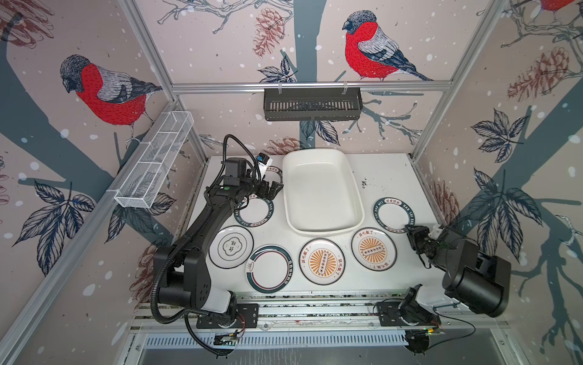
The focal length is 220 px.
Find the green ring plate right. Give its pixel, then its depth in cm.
(393, 215), 99.3 cm
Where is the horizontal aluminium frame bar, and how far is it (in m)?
(431, 85), 0.949 m
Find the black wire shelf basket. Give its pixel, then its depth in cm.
(281, 104), 95.6 cm
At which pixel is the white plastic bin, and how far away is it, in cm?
(322, 196), 105.9 cm
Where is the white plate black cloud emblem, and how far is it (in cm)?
(230, 247), 90.5 cm
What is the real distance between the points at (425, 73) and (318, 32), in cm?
47.2
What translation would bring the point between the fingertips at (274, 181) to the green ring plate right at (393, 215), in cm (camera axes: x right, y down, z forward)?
52.3, 15.6, 13.8
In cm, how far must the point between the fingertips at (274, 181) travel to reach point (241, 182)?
17.5
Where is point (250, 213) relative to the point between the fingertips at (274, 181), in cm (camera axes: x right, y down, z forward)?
-12.0, 15.2, 14.5
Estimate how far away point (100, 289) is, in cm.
62.6
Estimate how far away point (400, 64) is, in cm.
90.8
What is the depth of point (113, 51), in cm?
68.3
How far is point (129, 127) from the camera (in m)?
0.760
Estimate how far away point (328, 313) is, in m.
0.760
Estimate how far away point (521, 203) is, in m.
0.656
